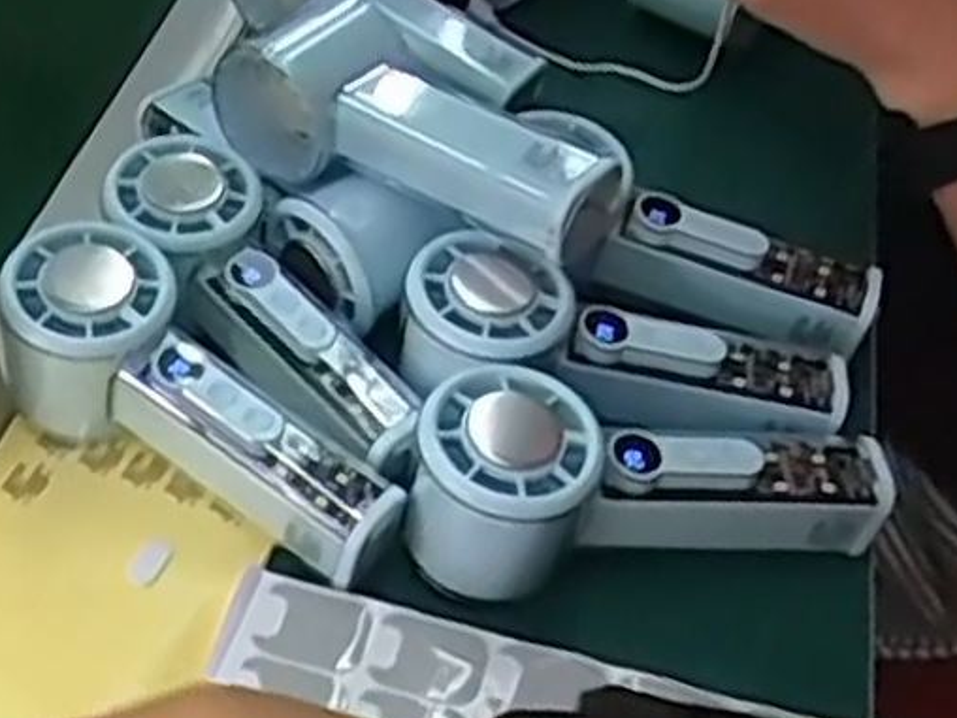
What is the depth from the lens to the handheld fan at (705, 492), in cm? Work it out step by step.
Opposite edges: (411, 483), (894, 483)
Physical size across the line of sight ≈ 15.6 cm
Size in pixels = 894 - 411 = 483 px
Focal length ≈ 1360 px
Depth = focal length × physical size / size in pixels = 1360 × 15.6 / 483 = 43.9 cm
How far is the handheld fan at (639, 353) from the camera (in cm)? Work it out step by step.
Opposite edges: (403, 307), (849, 380)
Physical size across the line of sight ≈ 15.7 cm
Size in pixels = √((849 - 403)² + (380 - 307)²) = 452 px
Depth = focal length × physical size / size in pixels = 1360 × 15.7 / 452 = 47.2 cm
